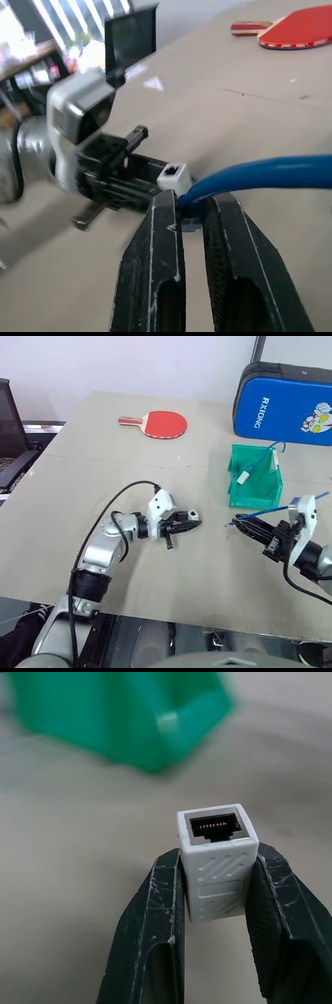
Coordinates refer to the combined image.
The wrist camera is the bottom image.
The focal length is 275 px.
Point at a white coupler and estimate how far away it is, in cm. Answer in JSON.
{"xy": [217, 859], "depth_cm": 7.6}
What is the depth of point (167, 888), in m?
0.07
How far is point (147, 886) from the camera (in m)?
0.07
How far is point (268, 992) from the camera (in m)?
0.07
